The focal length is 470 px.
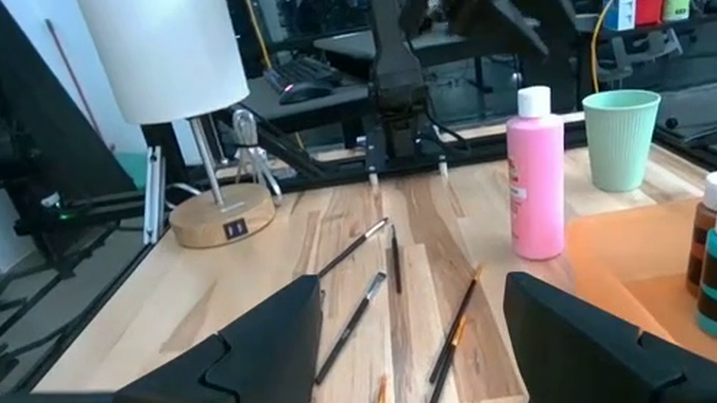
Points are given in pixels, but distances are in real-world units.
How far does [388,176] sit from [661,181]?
1.203ft

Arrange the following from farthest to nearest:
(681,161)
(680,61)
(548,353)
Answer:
(680,61), (681,161), (548,353)

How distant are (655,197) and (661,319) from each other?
0.23 meters

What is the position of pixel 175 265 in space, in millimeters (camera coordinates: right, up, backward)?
(-225, -78, -584)

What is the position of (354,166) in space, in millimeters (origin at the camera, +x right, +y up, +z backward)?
(-5, 55, -752)

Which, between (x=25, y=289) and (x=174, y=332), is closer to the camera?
(x=174, y=332)

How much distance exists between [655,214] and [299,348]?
0.39m

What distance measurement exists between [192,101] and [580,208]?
0.46 meters

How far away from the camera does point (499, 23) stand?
1.154 feet

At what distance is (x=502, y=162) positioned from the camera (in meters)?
0.70

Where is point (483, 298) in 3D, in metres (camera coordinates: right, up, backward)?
(0.112, -0.086, -0.413)

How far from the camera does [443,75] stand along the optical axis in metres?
4.08

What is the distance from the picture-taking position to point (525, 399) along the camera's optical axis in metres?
0.31

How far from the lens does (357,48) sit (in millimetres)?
1309

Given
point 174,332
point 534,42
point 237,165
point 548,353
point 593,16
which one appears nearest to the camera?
point 548,353

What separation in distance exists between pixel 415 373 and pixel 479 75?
4.02 m

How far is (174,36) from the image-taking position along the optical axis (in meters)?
0.51

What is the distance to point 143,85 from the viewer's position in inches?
20.70

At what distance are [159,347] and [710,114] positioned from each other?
3789 millimetres

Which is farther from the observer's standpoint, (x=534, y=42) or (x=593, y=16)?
(x=593, y=16)

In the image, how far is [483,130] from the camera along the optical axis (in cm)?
84.7

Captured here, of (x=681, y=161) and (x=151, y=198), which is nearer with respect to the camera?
(x=681, y=161)

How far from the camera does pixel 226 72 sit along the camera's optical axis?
1.834ft
